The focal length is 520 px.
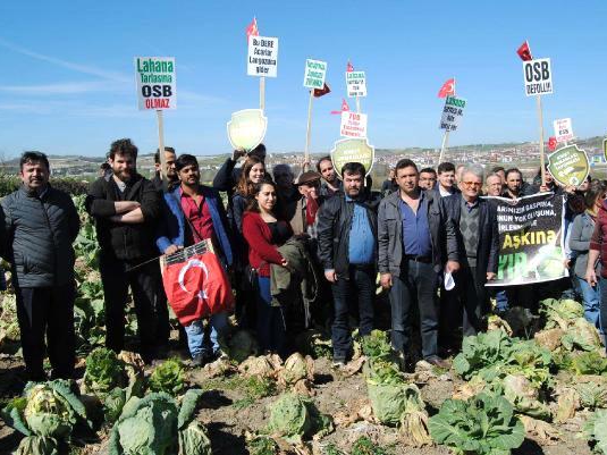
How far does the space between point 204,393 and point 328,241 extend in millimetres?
2122

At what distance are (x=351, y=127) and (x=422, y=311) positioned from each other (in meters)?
5.31

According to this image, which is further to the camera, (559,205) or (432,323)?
(559,205)

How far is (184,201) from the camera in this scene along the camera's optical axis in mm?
5902

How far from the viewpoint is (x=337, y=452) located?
433cm

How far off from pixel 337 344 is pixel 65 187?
26.2 metres

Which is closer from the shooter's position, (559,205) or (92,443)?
(92,443)

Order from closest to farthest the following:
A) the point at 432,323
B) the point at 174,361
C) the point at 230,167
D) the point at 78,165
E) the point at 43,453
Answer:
the point at 43,453
the point at 174,361
the point at 432,323
the point at 230,167
the point at 78,165

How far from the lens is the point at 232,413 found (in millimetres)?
5056

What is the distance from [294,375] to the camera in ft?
18.0

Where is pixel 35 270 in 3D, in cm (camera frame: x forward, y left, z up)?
(528, 267, -43)

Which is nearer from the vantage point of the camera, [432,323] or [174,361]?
[174,361]

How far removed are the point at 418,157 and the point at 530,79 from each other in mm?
30400

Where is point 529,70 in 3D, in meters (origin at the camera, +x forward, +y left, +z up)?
(8.82, -3.86, 2.68)

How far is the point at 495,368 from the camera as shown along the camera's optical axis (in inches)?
214

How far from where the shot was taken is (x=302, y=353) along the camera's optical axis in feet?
22.0

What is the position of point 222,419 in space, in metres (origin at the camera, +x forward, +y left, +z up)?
(4.96, 0.76, -1.81)

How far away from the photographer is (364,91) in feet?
38.7

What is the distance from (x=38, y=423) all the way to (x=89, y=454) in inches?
19.0

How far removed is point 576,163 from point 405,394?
5.51m

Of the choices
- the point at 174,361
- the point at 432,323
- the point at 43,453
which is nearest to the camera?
the point at 43,453

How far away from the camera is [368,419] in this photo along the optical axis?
4.81 meters

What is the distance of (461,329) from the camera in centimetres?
726
